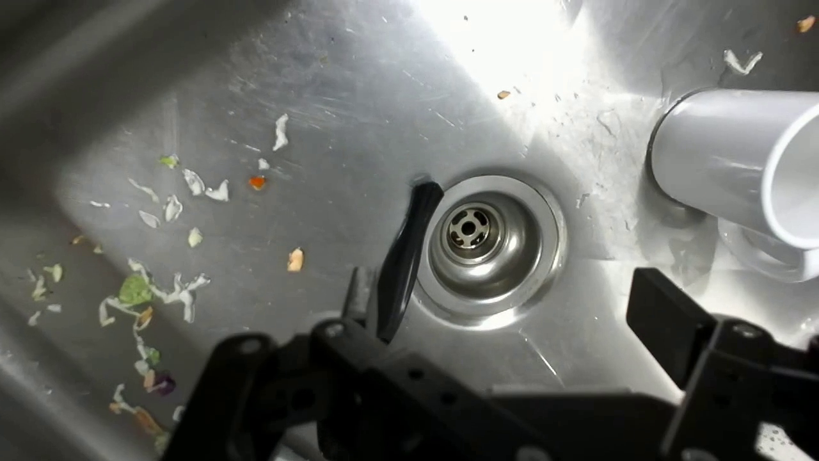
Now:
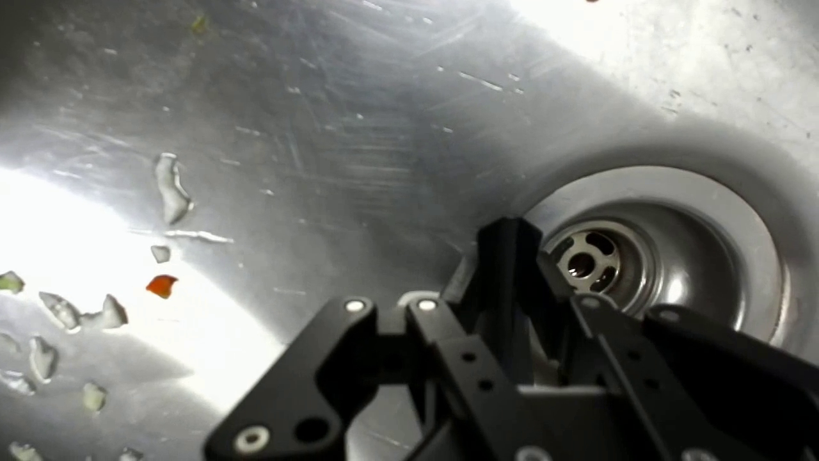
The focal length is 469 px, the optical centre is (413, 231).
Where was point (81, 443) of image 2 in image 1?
[175, 265]
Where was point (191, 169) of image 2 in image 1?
[295, 126]
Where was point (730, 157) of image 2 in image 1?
[544, 182]
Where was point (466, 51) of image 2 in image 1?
[442, 104]
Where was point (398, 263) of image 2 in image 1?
[385, 198]
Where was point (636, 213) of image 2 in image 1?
[500, 202]
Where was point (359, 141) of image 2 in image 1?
[383, 132]
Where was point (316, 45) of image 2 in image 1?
[375, 83]
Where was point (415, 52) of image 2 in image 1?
[420, 99]
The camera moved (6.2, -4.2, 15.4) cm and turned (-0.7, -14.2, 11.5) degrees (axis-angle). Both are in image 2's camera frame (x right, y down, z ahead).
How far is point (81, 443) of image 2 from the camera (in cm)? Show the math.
In image 1: (175, 265)
Lens distortion: small
Without the rotation = (175, 265) rotated by (0.7, 14.2, -11.5) degrees = (316, 288)
Parallax in x = 316 - 81 = 235 px
Pixels from centre = 316 - 413 = -97 px
Depth = (focal length * move right - pixels from centre * move ahead) / parallax = (469 * 6.2 - (-97) * 15.4) / 235 = (2907.8 - (-1493.8)) / 235 = 4401.6 / 235 = 18.7 cm
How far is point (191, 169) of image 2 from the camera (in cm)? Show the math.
In image 1: (295, 126)
Lens distortion: small
Without the rotation = (295, 126) rotated by (0.7, 14.2, -11.5) degrees = (394, 137)
Parallax in x = 394 - 191 = 203 px
Pixels from centre = 394 - 413 = -19 px
Depth = (focal length * move right - pixels from centre * move ahead) / parallax = (469 * 6.2 - (-19) * 15.4) / 203 = (2907.8 - (-292.6)) / 203 = 3200.4 / 203 = 15.8 cm
